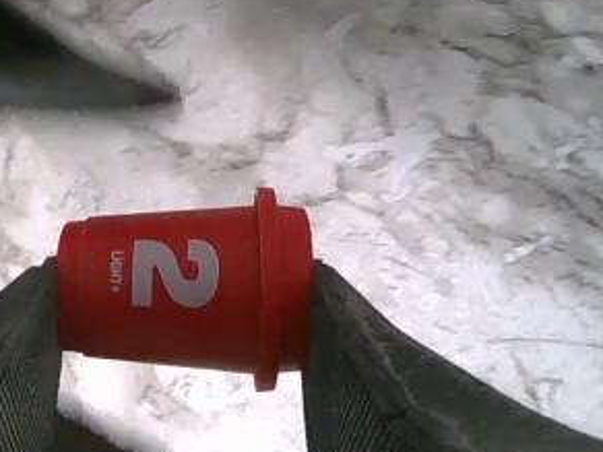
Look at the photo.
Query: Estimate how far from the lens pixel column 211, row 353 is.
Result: 13.5 centimeters
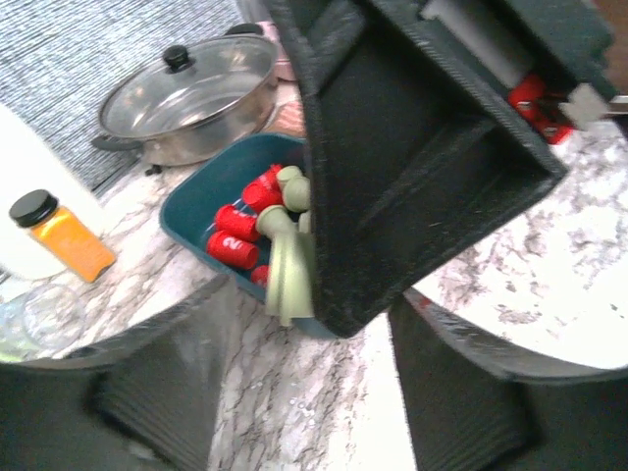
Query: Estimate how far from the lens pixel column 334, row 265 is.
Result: 11.5 centimeters
